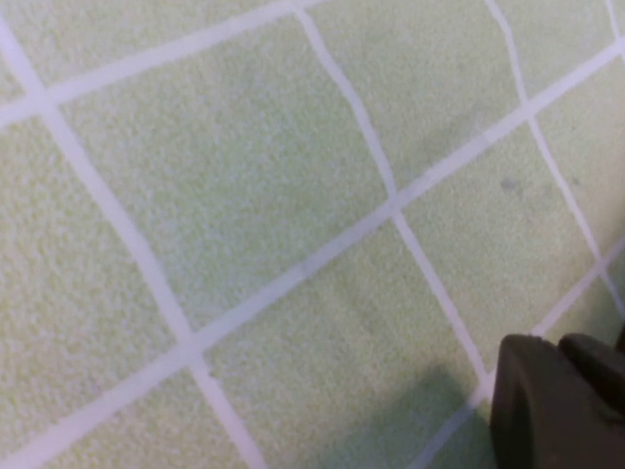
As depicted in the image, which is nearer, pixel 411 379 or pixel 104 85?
pixel 104 85

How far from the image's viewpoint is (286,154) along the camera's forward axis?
107mm

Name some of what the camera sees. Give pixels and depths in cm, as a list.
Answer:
- black block (563, 422): 8.2 cm

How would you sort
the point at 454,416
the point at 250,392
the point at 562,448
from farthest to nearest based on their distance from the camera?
the point at 454,416, the point at 250,392, the point at 562,448

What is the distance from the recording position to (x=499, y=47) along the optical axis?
0.468ft

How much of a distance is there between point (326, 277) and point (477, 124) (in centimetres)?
5.2

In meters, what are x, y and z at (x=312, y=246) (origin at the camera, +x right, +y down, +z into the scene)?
(0.000, 0.002, 0.107)

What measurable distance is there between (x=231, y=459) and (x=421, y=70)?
0.081m

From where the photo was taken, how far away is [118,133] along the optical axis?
0.092 m

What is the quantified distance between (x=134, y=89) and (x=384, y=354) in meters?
0.060

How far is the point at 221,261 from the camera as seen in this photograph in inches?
3.83

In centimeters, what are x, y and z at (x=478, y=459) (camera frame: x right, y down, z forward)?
(3.1, 4.2, 11.9)

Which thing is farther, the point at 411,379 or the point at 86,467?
the point at 411,379

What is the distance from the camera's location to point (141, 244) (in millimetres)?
91

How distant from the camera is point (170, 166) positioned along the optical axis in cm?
9.6

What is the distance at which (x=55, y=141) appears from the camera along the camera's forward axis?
0.287 ft

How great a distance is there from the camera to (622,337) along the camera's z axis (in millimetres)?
149

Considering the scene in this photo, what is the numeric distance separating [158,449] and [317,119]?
0.194 ft
